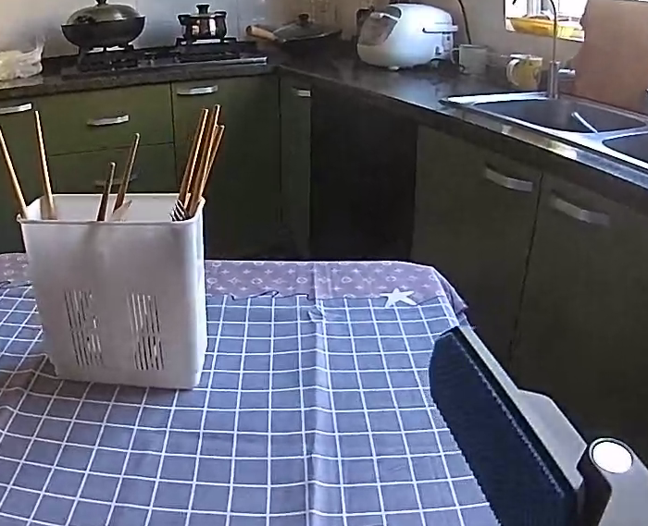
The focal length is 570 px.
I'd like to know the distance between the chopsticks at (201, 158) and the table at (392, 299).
28.6cm

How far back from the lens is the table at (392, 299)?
62.7cm

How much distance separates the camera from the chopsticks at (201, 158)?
43.3cm

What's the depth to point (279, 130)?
207.7cm

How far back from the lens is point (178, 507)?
35.6cm

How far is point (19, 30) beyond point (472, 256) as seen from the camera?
78.9cm

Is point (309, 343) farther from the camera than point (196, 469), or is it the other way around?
Point (309, 343)

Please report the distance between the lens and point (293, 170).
202.3cm

